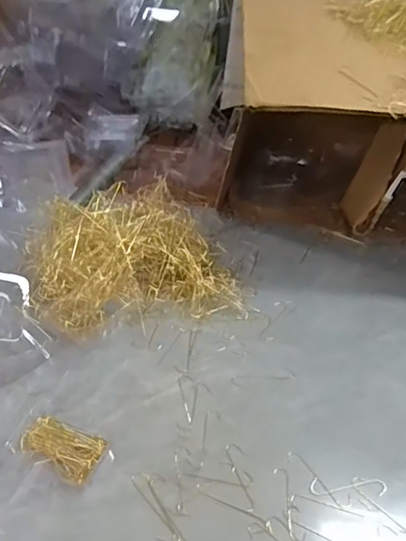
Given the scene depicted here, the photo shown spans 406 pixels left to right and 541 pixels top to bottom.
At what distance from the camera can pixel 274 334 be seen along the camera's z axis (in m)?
0.521

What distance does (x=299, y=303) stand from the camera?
22.34 inches

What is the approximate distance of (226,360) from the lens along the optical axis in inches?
19.10

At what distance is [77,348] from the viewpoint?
464mm

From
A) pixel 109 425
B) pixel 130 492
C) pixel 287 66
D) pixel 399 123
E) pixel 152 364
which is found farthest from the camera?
pixel 399 123

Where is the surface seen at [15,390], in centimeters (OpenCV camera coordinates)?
(-17.8, 11.4, 42.6)

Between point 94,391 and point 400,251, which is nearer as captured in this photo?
point 94,391

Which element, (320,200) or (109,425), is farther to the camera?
(320,200)

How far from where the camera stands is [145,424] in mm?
415

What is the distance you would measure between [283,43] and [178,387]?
383mm

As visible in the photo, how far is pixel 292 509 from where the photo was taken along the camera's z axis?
1.197 feet

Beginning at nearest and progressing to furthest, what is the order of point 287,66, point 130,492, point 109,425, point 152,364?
point 130,492 → point 109,425 → point 152,364 → point 287,66

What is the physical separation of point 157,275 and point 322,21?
34.8 centimetres

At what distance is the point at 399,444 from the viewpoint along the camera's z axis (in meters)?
0.428

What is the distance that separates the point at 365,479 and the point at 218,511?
129mm

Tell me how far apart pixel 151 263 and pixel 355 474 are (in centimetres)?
29.8

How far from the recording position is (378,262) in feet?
2.098

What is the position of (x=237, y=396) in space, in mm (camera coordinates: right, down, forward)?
(32, 123, 450)

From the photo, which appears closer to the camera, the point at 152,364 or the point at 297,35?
the point at 152,364

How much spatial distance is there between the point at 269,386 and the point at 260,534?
150 mm

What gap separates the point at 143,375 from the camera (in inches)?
18.07

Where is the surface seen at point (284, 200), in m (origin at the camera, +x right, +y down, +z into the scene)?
(0.111, -0.089, 0.736)

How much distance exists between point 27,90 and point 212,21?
1.005ft
